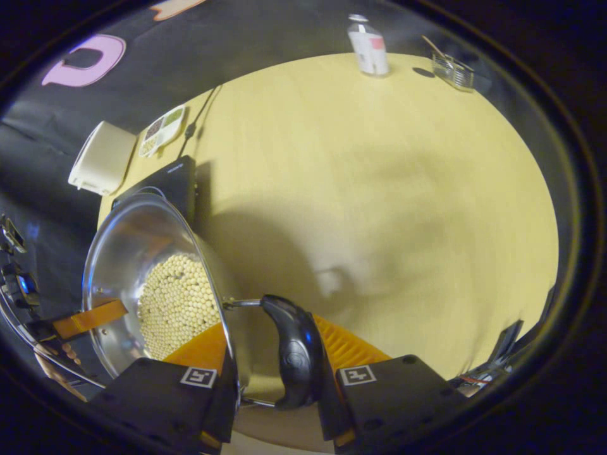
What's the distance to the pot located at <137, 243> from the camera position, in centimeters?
18.6cm

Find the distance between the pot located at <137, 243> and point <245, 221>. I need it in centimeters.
15.4cm

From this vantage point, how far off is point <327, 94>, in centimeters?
30.0cm

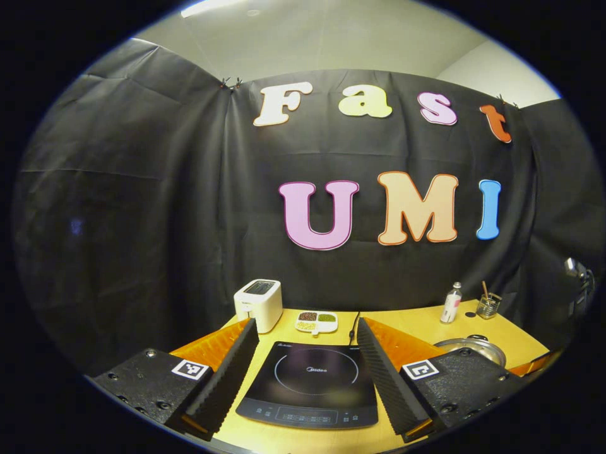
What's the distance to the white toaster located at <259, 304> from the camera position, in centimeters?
58.5cm

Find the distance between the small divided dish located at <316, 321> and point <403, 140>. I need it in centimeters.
86.4cm

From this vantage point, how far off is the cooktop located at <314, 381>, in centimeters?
32.0cm

